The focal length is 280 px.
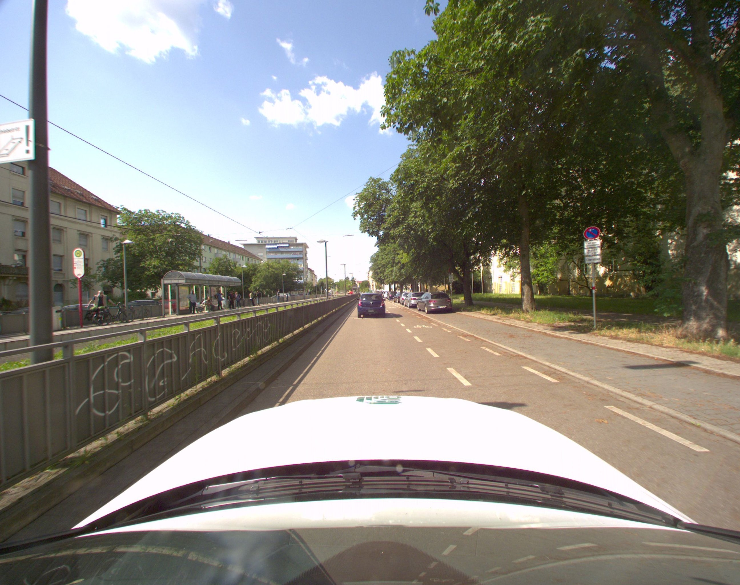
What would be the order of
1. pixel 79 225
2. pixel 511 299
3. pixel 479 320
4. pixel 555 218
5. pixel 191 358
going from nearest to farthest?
pixel 191 358
pixel 479 320
pixel 555 218
pixel 511 299
pixel 79 225

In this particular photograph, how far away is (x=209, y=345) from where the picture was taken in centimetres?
405

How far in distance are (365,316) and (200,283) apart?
42.1ft

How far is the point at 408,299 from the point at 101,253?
47155mm

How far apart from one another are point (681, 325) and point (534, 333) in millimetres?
3313

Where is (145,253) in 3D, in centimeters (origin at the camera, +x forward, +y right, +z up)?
(3342, -2775, 443)

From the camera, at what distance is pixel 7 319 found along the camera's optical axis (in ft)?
34.8

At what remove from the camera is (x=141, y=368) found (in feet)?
9.38

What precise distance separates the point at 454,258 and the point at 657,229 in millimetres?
11947

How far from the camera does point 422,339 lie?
8.92m

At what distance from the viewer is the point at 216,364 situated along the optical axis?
13.6 ft

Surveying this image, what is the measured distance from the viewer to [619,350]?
6384 millimetres

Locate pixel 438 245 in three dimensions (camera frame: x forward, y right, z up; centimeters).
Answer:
(2051, 470, 330)

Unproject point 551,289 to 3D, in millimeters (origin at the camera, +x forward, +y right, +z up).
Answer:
(37532, 23864, 206)

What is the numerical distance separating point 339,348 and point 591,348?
6309 millimetres

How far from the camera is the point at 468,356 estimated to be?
642 centimetres

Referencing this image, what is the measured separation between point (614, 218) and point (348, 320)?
13653mm

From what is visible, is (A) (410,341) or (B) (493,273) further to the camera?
(B) (493,273)

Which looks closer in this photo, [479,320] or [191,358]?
[191,358]

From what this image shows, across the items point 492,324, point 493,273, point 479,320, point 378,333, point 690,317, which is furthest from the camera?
point 493,273

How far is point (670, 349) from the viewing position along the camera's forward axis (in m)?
6.03

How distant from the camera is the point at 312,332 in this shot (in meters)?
9.90

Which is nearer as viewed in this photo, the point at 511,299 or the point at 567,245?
the point at 567,245
